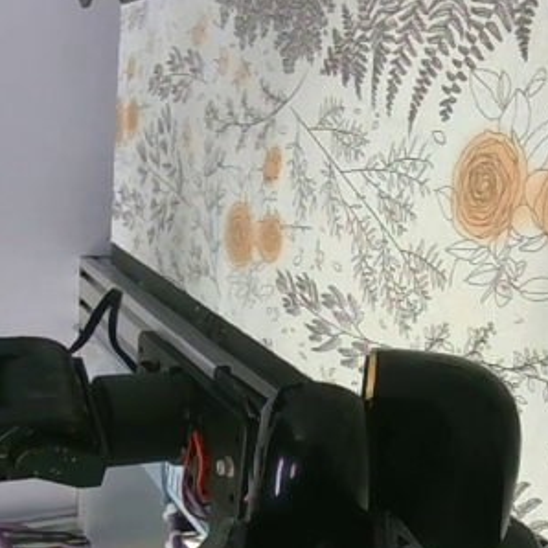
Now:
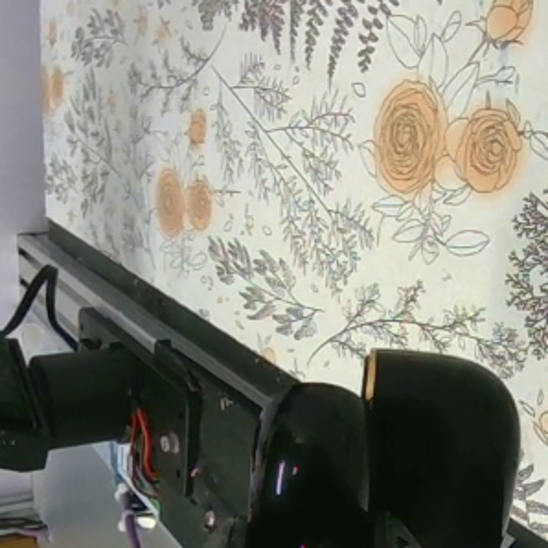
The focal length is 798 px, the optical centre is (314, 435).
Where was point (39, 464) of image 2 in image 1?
[96, 481]
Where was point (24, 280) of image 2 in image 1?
[86, 302]
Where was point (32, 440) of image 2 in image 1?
[91, 457]
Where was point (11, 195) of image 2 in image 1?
[79, 216]
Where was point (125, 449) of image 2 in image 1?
[178, 471]
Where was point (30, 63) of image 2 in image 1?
[106, 94]
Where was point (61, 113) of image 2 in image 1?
[134, 143]
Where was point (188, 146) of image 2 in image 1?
[261, 181]
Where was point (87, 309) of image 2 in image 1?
[147, 333]
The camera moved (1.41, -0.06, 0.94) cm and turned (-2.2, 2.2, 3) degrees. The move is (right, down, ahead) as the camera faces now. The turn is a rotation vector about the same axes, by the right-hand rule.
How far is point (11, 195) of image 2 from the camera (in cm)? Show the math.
Match in image 1: (79, 216)
Lens distortion: small
With the camera's turn undone = (79, 216) rotated by (2.2, -2.2, -3) degrees = (30, 193)
Shift in x = 30 - 11 = 19 px
Pixels from centre = 30 - 314 = -284 px
Depth = (focal length * move right - pixels from centre * move ahead) / shift = (798 * 1.41 - (-284) * 0.94) / 19 = (1125.18 - (-266.96)) / 19 = 1392.14 / 19 = 73.3 cm
